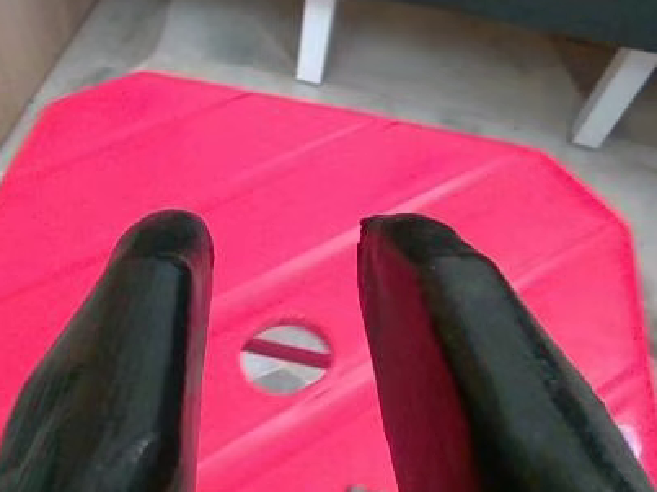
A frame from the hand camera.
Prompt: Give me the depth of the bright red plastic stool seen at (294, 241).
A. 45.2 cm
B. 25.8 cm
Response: B

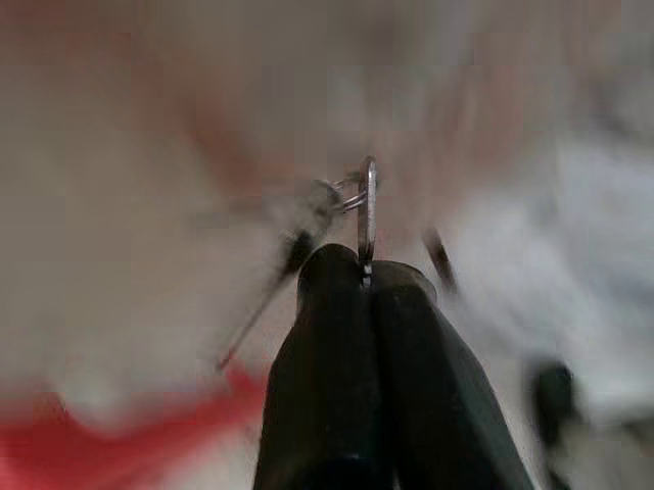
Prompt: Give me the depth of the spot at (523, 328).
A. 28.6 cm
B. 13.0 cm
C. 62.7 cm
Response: C

